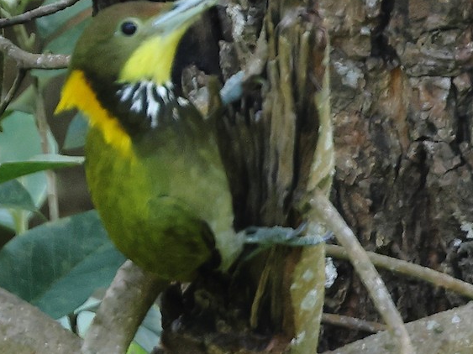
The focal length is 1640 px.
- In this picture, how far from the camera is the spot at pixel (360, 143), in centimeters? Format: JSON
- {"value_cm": 90.6}
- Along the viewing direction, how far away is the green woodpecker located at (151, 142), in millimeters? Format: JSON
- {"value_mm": 849}
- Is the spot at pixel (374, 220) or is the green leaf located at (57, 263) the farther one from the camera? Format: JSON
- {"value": "green leaf located at (57, 263)"}
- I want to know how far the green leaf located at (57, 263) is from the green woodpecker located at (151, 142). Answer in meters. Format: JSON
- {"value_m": 0.277}
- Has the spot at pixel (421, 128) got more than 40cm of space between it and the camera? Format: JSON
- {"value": true}
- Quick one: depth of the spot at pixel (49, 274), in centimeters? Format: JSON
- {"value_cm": 108.8}
